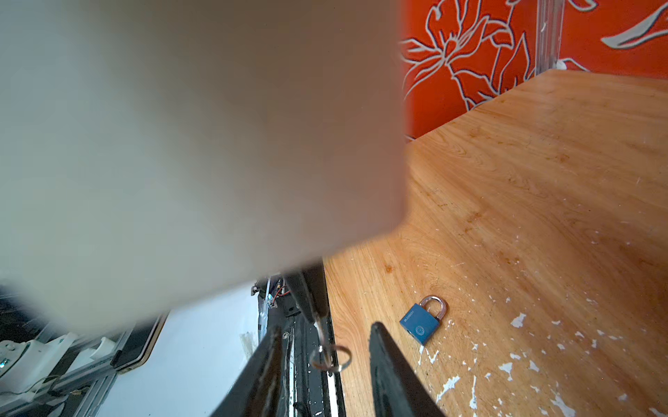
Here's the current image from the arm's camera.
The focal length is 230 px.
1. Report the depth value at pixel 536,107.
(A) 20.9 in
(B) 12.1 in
A
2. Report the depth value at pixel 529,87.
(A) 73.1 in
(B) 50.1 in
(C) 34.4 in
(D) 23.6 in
D
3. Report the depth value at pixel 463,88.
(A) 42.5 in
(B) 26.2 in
B
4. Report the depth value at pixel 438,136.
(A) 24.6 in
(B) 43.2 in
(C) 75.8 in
A
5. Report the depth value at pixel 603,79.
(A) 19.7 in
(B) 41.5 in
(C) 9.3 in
A
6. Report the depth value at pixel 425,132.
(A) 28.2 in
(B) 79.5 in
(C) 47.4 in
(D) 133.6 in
A
